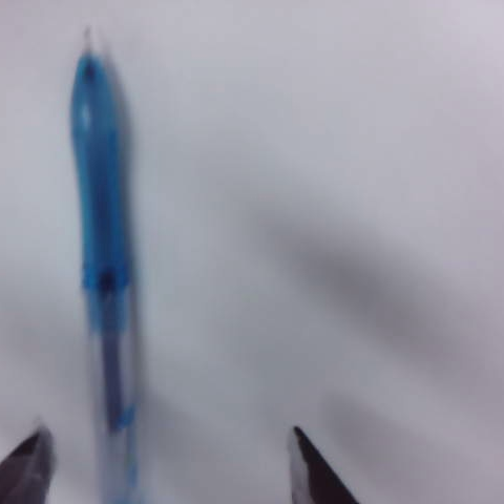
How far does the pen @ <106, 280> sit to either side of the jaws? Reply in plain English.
The off-center distance of the pen @ <106, 280> from the gripper centerline is 1.8 centimetres left.
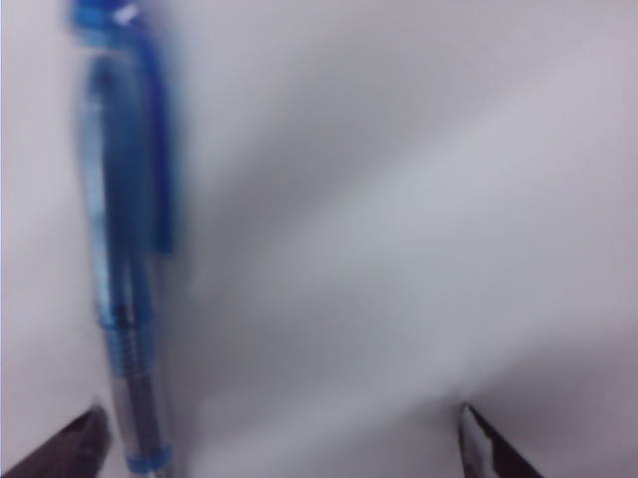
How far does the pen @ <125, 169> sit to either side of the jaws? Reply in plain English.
The off-center distance of the pen @ <125, 169> from the gripper centerline is 3.1 centimetres left.
